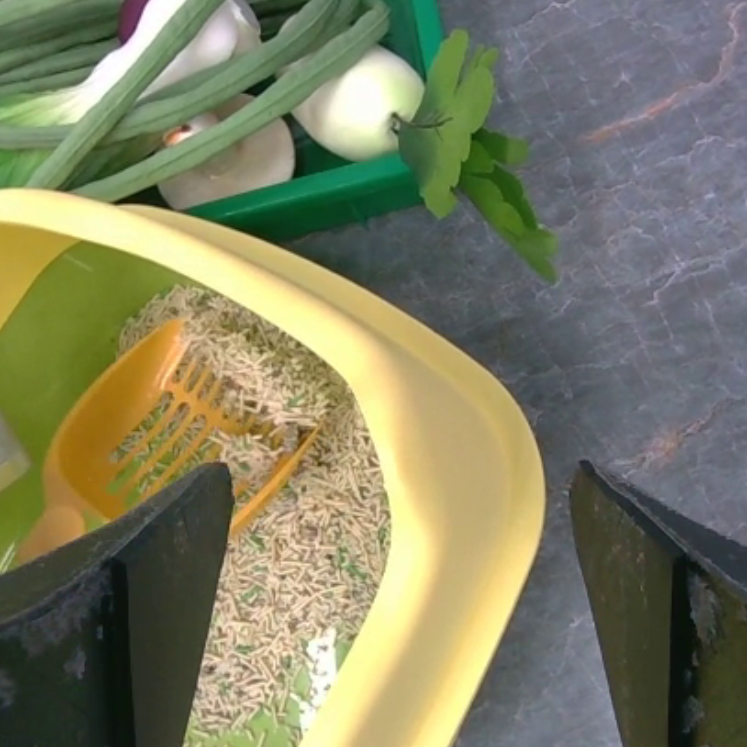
> What is the distance that the fingertips are from the litter box at pixel <33, 281>?
26.0 centimetres
> On which side, left or right, of the fingers is the orange slotted scoop?
left
> Estimate how much forward motion is left before the fingertips come level with the orange slotted scoop.
15.1 centimetres
